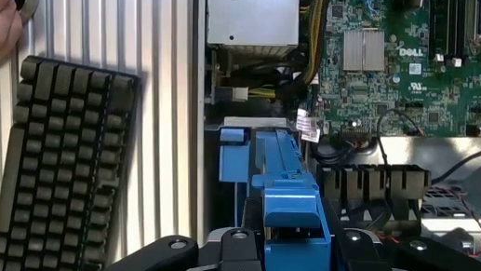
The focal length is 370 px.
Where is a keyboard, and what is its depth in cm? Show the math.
Location: (57, 176)
Edges: (2, 185), (115, 205)
Size in pixels = sqrt((115 - 2)^2 + (205 - 185)^2) = 115 px
True size: about 12.1 cm
Depth = focal length * true size / size in pixels = 370 * 12.1 / 115 = 38.9 cm
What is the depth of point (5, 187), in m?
0.39
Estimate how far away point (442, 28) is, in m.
0.38
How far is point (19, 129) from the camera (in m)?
0.39
